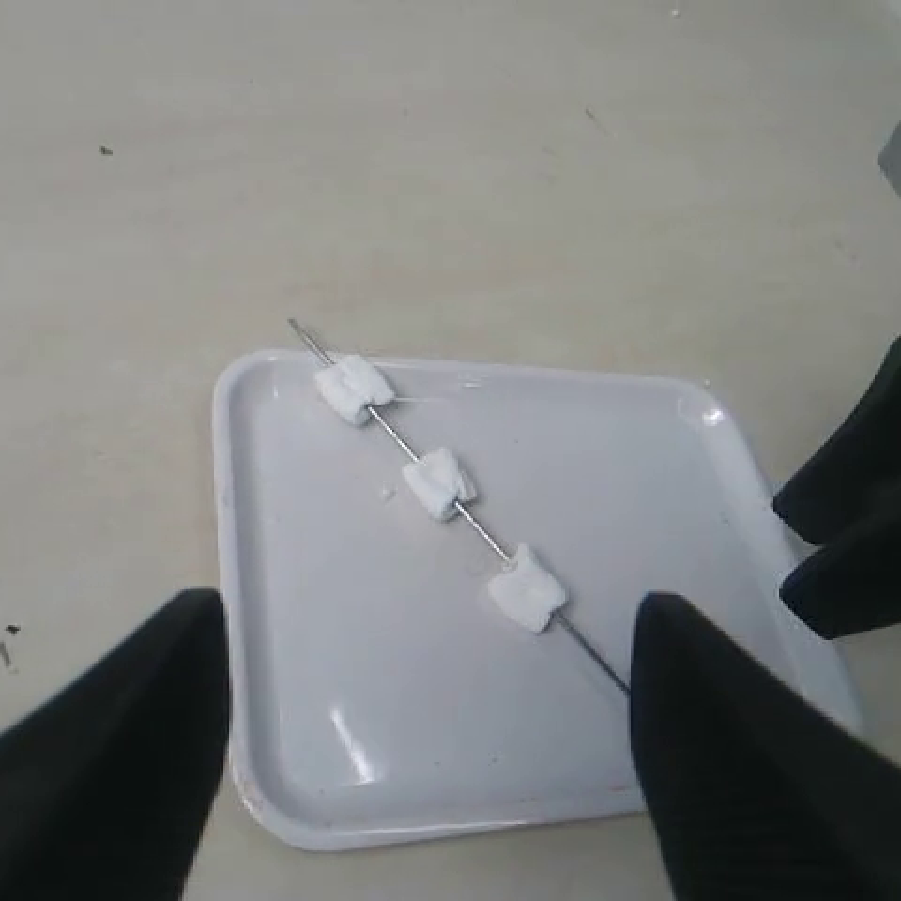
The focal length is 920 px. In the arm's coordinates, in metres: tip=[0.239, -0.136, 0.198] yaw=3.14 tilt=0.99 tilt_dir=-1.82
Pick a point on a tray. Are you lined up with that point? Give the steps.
Tray: pixel (393, 753)
Spot straight below the gripper: (187, 873)
Error right in the picture ~ 0.064 m
Error up in the picture ~ 0.039 m
Picture right, in the arm's axes = (cos(yaw), sin(yaw)) = (cos(3.14), sin(3.14)) = (-1.000, 0.002)
Picture up, in the arm's axes = (-sin(yaw), cos(yaw)) = (-0.002, -1.000)
Move = error right * picture right + error up * picture up = 0.064 * (-1.000, 0.002) + 0.039 * (-0.002, -1.000) = (-0.064, -0.039) m
New position = tip + move = (0.239, -0.136) + (-0.064, -0.039) = (0.175, -0.175) m
Distance to move = sqrt((-0.064)**2 + (-0.039)**2) = 0.075 m
Lined up (within 0.02 m)? 0.075 >= 0.02, so no
